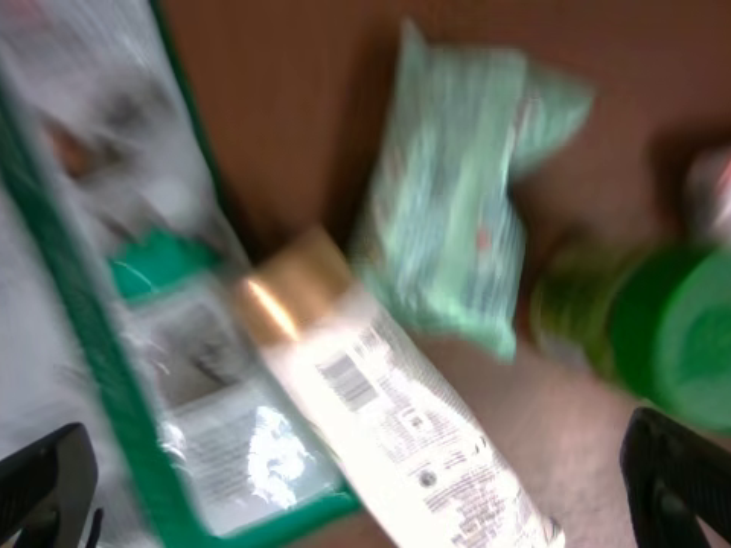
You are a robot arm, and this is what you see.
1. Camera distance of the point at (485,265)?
19.9 cm or so.
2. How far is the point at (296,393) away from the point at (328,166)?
approx 10.2 cm
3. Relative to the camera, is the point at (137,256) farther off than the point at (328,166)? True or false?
False
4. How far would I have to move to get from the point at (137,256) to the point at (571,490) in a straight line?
roughly 23.8 cm
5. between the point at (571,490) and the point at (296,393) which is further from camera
The point at (571,490) is deeper.
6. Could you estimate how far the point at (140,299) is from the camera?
Around 19.5 cm.
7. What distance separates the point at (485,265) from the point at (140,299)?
13.9 cm or so.
